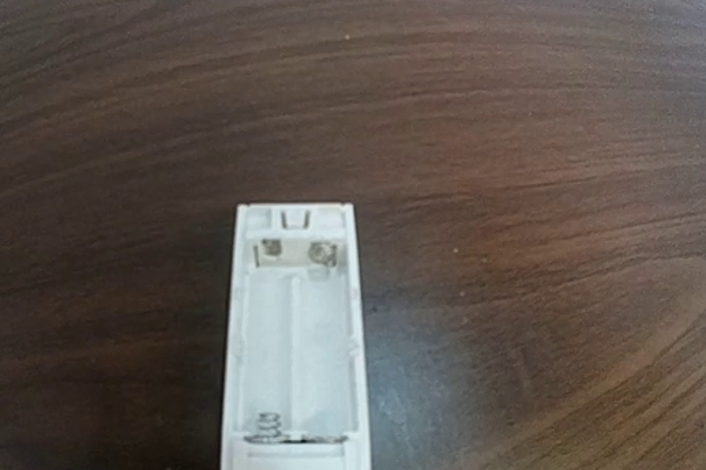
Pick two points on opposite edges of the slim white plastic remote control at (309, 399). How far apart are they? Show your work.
Physical size ≈ 2.9 cm
Edge pixels: (224, 399), (367, 399)
Size in pixels = 367 - 224 = 143 px
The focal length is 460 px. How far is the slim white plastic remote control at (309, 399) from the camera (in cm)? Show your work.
Depth = focal length · physical size / size in pixels = 460 · 2.9 / 143 = 9.3 cm
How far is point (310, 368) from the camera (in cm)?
9.6
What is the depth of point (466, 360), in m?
0.122
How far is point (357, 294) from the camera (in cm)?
10.2
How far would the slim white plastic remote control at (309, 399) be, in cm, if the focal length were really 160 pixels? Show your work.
Depth = focal length · physical size / size in pixels = 160 · 2.9 / 143 = 3.2 cm
